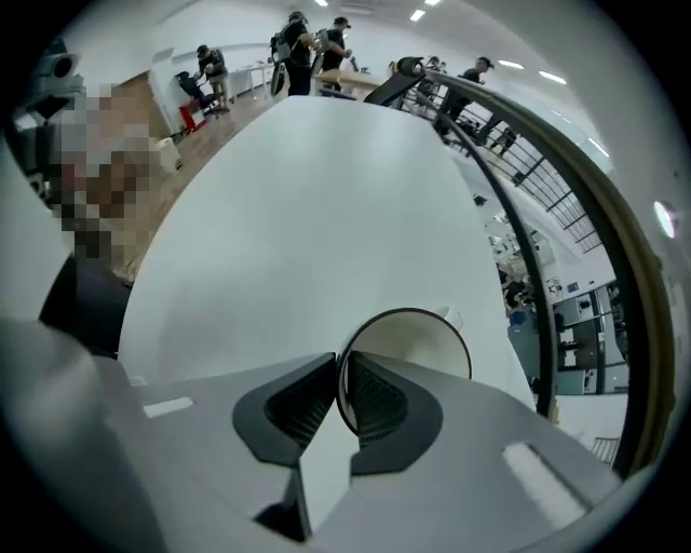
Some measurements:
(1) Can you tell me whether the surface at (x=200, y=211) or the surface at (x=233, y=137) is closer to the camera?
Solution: the surface at (x=200, y=211)
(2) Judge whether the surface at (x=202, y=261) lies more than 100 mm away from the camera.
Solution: yes
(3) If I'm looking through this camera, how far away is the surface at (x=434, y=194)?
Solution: 316 mm
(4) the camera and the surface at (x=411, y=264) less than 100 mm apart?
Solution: no
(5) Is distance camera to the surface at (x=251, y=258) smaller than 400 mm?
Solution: yes
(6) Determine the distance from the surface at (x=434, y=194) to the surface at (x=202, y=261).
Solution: 456 mm
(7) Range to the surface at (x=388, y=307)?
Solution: 209 mm
